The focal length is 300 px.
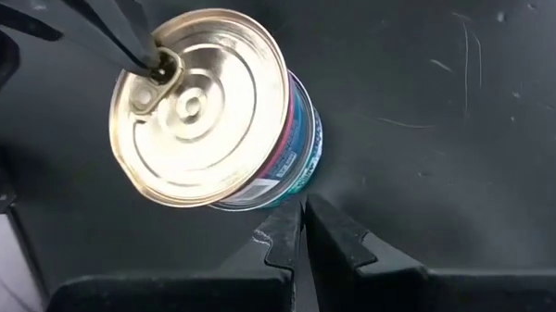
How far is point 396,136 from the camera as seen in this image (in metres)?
0.172

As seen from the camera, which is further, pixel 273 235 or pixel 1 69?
pixel 1 69

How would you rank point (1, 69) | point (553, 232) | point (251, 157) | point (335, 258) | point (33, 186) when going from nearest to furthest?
point (335, 258), point (251, 157), point (553, 232), point (1, 69), point (33, 186)

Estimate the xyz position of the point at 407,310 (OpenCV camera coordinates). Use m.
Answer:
(0.017, 0.020, 0.039)

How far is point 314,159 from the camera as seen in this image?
0.165 meters

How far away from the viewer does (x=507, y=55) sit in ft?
0.530

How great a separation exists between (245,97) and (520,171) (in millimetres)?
143

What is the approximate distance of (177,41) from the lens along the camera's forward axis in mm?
134

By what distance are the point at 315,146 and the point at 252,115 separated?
5.2 cm

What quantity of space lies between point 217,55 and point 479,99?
0.139 metres

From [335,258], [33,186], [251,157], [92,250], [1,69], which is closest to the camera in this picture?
[335,258]

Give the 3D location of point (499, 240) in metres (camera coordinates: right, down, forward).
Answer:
(0.112, 0.042, 0.150)

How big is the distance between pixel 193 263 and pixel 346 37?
0.175 metres

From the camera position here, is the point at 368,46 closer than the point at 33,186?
Yes

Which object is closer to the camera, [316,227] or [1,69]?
[316,227]

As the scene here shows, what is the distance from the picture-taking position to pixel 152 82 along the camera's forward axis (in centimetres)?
13.3

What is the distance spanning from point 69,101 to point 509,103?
309 millimetres

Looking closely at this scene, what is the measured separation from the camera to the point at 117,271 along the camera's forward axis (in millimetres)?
213

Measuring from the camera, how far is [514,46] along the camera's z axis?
161 millimetres

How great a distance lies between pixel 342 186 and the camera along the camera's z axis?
177mm

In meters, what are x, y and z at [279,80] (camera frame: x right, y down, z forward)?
(0.001, -0.029, 0.117)

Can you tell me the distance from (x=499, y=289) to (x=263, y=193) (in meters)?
0.113

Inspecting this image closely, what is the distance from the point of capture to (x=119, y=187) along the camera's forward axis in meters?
0.223
